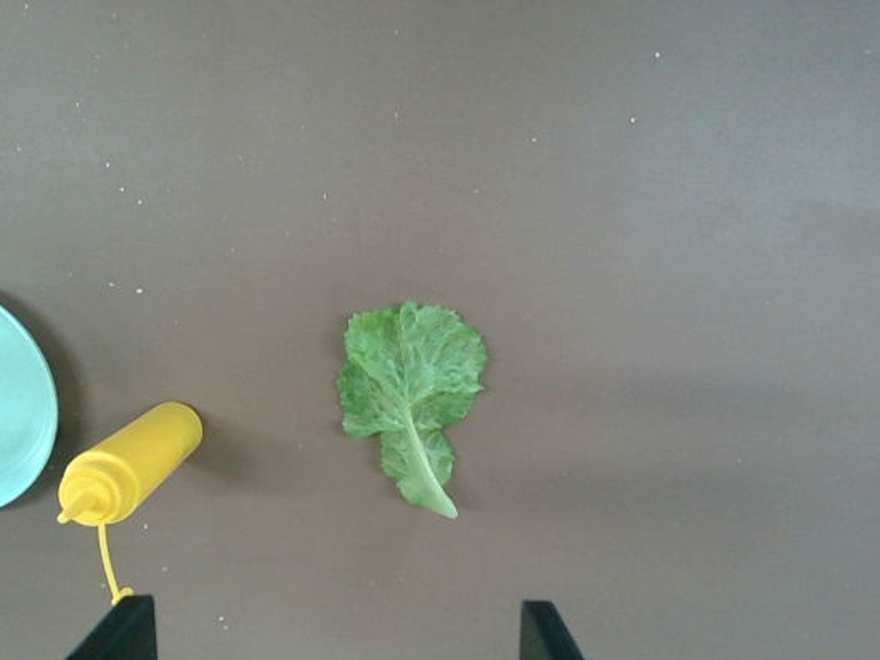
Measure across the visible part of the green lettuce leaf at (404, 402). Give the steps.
Physical span ≈ 13.9 cm
Opposite edges: (389, 478), (424, 306)
Span in the image = √((424 − 389)² + (478 − 306)²) = 176 px
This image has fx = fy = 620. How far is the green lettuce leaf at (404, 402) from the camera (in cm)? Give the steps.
Distance from the camera = focal length × physical span ÷ span in the image = 620 × 13.9 ÷ 176 = 49.0 cm
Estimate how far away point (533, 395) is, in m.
0.502
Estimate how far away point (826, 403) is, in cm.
49.8
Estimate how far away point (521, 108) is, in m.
0.453
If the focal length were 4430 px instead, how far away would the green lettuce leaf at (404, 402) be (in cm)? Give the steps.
Distance from the camera = focal length × physical span ÷ span in the image = 4430 × 13.9 ÷ 176 = 349.9 cm
